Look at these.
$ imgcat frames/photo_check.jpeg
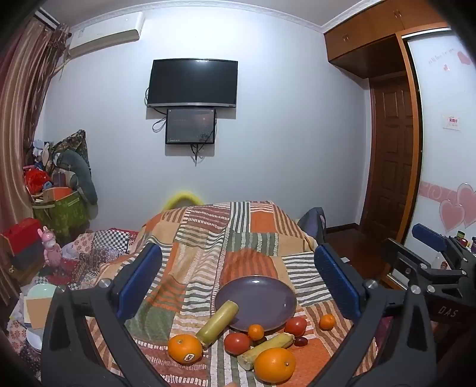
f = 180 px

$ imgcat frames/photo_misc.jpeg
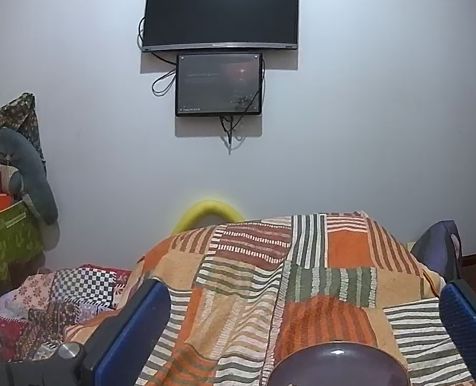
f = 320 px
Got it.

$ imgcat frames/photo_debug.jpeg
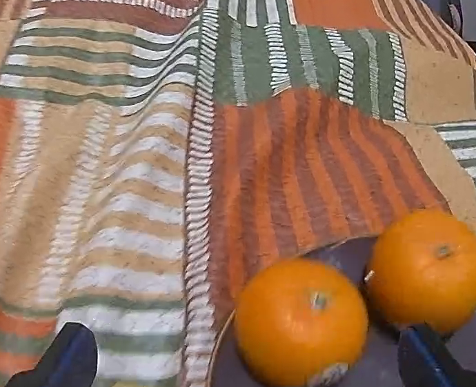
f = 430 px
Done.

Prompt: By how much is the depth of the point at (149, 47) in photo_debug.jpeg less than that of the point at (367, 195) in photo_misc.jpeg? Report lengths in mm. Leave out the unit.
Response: 1211

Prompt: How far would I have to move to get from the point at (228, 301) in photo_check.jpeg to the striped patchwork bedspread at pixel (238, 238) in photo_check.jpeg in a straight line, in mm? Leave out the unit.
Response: 372

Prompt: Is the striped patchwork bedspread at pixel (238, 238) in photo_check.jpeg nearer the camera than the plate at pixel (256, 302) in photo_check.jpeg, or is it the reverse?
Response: plate

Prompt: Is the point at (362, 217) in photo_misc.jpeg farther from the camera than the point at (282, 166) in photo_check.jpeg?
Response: No

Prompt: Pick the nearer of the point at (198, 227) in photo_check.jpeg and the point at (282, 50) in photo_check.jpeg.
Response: point at (198, 227) in photo_check.jpeg

